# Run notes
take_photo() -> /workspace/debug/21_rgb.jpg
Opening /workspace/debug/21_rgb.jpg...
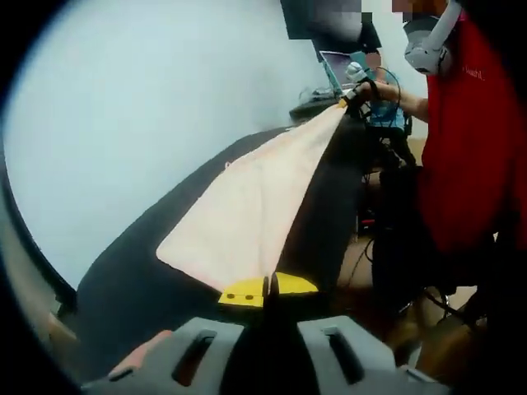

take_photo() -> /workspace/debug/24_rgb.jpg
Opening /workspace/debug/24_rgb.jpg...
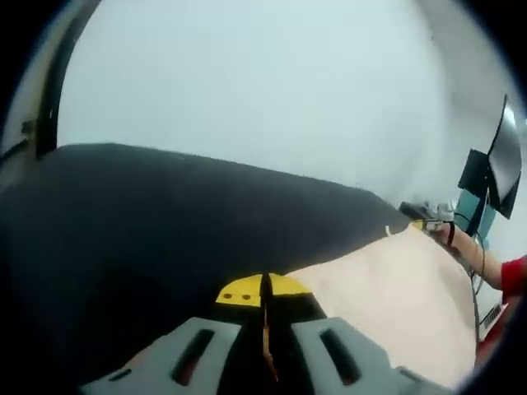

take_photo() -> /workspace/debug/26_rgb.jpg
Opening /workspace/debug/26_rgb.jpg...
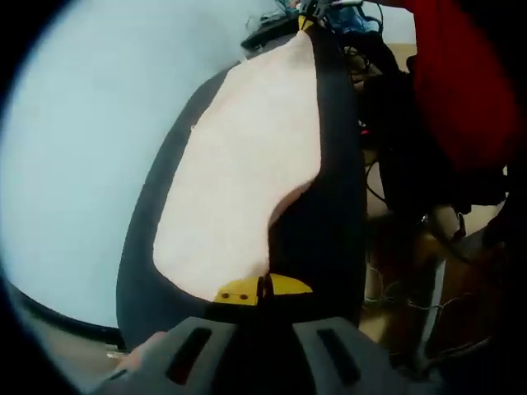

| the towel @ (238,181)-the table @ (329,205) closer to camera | table |
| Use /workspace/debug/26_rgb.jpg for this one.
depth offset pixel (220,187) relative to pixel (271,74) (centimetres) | -8.9 |
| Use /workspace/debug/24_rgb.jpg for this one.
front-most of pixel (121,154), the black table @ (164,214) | black table @ (164,214) |
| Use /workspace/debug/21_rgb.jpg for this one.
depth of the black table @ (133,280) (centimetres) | 24.8 |
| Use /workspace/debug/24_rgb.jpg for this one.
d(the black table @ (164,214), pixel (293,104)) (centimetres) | 39.9 |
